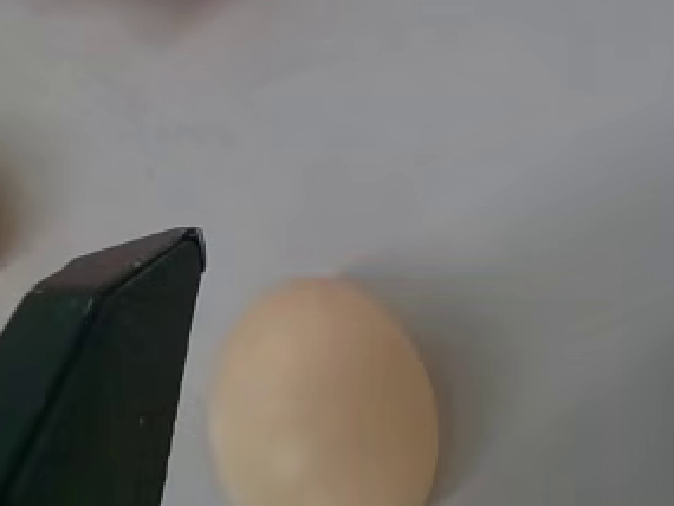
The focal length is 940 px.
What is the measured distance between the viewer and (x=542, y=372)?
165 mm

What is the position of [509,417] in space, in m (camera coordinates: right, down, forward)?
(0.031, 0.029, 0.165)

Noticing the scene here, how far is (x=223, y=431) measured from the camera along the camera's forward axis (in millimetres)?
152

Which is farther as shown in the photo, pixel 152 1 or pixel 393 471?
pixel 152 1

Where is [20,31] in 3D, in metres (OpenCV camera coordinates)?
(-0.073, -0.051, 0.221)

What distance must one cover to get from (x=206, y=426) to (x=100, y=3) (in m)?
0.102

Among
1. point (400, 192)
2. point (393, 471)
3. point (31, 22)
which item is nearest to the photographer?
point (393, 471)

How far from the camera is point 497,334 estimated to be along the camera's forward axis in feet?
0.559

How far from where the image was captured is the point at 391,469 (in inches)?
5.81

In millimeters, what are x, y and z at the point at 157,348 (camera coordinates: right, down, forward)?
(-17, 9, 89)

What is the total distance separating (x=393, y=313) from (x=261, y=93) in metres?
0.057

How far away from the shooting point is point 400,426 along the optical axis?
15.0 centimetres

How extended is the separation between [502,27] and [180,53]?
7.1 centimetres

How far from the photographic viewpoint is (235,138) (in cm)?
19.8

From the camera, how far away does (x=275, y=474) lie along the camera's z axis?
0.146 metres

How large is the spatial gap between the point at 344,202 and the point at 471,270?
1.18 inches

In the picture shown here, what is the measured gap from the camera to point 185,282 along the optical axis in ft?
0.328

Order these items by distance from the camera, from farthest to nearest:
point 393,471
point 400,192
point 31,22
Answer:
point 31,22 → point 400,192 → point 393,471

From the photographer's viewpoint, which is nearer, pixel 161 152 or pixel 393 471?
pixel 393 471

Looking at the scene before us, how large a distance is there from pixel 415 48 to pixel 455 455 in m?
0.083

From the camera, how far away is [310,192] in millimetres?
190
